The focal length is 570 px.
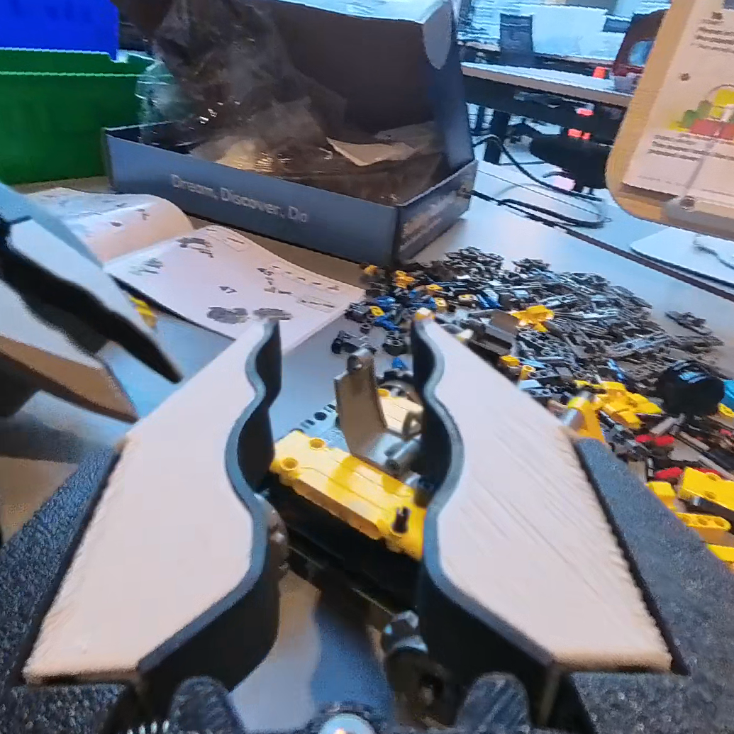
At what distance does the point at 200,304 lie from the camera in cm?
39.4

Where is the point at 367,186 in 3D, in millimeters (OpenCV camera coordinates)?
(-1, -153, 490)

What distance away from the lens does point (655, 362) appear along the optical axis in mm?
390

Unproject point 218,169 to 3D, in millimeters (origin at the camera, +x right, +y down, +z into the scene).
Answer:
(-136, -177, 517)

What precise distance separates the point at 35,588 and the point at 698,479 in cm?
29.9

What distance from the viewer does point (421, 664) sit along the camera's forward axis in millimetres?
162

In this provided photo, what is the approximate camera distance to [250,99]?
0.56m

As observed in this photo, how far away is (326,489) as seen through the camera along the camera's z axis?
202 millimetres

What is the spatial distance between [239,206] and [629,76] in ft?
6.54

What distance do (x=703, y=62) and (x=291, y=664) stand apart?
0.59 m

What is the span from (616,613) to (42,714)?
6.4cm

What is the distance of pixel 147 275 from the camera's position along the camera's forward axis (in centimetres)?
40.3

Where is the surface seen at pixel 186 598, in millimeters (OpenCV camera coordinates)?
(-22, 28, 68)

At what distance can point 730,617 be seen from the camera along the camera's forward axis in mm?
68

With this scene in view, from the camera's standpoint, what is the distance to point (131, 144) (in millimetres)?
544

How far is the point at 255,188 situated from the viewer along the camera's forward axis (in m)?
0.51
